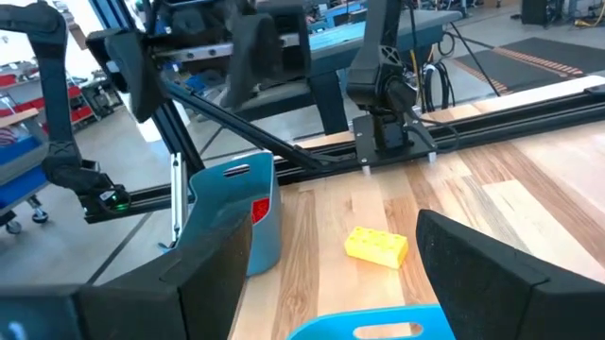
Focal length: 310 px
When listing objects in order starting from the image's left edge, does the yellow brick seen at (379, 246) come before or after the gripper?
after
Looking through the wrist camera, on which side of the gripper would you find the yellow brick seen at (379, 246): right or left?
right
